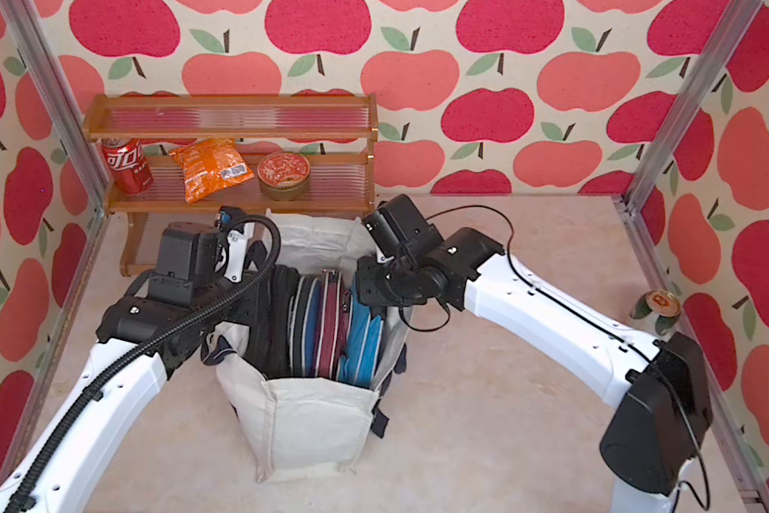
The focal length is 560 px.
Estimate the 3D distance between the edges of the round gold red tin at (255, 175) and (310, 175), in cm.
10.0
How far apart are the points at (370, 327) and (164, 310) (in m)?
0.330
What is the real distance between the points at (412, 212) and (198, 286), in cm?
26.0
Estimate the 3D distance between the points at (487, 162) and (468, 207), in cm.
50.1
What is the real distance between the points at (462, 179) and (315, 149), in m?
0.336
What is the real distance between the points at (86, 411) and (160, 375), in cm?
7.4
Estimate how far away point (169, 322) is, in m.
0.540
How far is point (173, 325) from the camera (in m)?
0.524
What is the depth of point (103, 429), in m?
0.462
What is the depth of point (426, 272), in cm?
60.5
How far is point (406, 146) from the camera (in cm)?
117.6
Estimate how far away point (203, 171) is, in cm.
100.5
